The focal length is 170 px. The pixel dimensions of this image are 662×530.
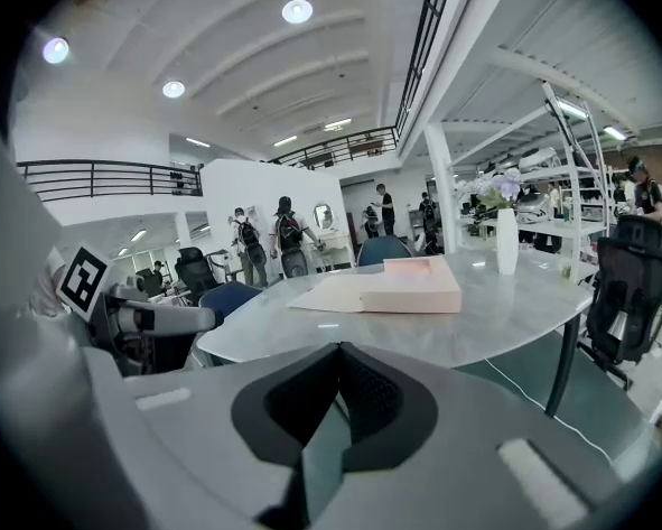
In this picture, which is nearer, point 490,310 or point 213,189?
point 490,310

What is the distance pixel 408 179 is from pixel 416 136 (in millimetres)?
2447

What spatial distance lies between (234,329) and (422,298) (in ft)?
1.830

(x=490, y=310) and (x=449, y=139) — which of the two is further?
(x=449, y=139)

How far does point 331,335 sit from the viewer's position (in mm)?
380

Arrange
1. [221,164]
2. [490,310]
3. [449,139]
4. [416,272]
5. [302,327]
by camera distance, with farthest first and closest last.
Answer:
[221,164]
[449,139]
[416,272]
[302,327]
[490,310]

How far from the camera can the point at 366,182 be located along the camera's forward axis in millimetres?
5166

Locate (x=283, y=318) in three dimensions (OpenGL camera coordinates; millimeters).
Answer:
(-149, -169, -513)

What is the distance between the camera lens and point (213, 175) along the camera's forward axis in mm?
4056

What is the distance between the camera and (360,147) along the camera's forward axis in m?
4.574

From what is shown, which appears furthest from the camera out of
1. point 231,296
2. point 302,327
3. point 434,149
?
point 434,149

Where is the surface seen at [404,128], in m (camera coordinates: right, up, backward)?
(1.550, 2.952, -2.840)

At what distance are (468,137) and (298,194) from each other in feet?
13.535

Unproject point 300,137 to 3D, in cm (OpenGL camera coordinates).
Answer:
(-151.1, 605.4, -688.0)

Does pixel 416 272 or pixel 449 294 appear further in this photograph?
pixel 416 272

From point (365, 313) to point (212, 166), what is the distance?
19.325ft

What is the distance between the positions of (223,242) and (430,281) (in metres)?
5.252

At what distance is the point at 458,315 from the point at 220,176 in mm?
5661

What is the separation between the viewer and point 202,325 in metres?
0.148

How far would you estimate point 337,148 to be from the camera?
15.890 feet

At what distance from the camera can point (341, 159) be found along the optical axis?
4.878 metres

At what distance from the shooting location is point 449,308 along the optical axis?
0.326m

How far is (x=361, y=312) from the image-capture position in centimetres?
44.6
